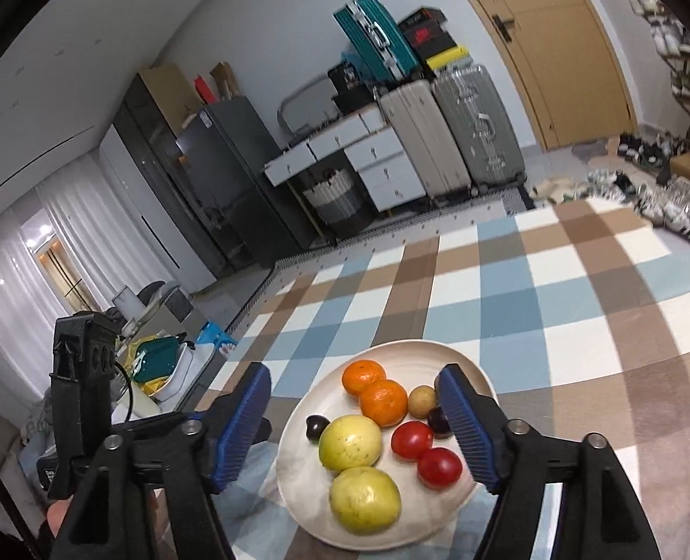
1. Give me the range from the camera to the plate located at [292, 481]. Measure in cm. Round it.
About 23cm from the camera.
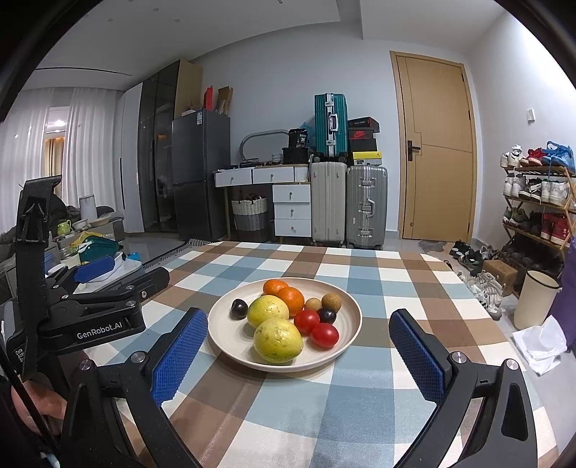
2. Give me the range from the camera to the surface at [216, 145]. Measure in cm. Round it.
About 257cm from the camera.
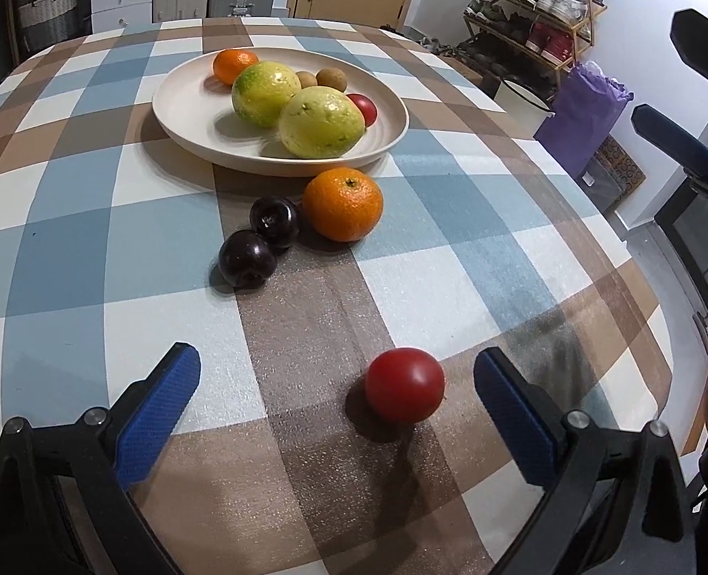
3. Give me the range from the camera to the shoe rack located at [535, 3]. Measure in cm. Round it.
About 99cm from the camera.
